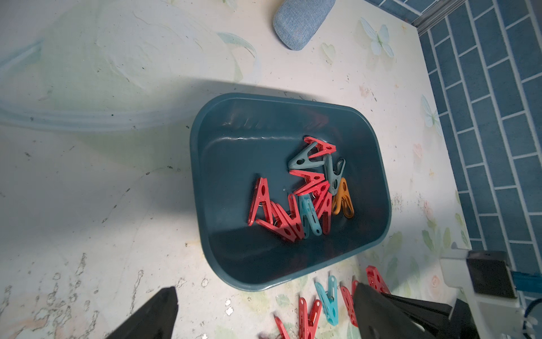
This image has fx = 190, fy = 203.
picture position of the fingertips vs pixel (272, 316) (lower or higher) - higher
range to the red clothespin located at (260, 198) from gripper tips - 136 millimeters
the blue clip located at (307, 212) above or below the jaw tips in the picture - above
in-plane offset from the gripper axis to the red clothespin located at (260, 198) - 6 millimeters to the left; 33 millimeters down
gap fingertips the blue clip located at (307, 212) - 162 millimeters
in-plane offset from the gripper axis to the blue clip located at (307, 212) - 55 millimeters to the right; 59 millimeters down
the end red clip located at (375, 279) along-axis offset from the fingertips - 138 millimeters
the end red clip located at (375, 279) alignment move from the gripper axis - 174 millimeters to the right; 177 millimeters down
